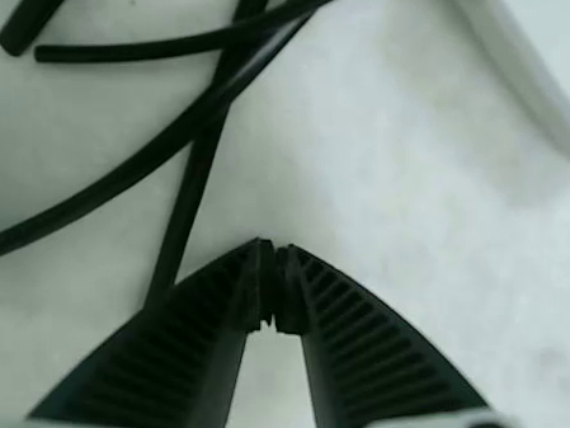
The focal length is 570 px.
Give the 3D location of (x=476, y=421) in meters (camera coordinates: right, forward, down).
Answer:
(0.024, 0.073, 0.026)

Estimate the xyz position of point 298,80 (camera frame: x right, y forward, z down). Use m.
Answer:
(0.003, 0.117, -0.027)

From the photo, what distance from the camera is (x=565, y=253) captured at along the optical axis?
13.1 centimetres

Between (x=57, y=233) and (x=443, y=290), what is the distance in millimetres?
89

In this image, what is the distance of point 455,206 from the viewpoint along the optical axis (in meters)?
0.127

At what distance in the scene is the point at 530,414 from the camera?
14.9 centimetres

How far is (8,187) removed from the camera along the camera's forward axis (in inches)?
4.98

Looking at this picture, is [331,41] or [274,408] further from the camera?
[274,408]

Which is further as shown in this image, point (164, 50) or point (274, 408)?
point (274, 408)

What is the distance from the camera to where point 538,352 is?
14.2 centimetres

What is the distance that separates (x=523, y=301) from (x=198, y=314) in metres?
0.078

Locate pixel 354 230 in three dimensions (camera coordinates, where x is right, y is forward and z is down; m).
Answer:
(0.016, 0.130, 0.004)

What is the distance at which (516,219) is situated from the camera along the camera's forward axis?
5.05 inches

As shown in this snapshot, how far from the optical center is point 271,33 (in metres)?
0.108

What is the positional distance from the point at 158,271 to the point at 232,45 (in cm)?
5.3

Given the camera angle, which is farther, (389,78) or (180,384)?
(389,78)

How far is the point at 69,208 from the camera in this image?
0.403 ft

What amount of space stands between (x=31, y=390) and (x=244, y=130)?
0.283 ft

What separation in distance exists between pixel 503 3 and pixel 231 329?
7.0 cm

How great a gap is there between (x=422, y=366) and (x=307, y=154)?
0.170 ft

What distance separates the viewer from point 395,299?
0.136 m
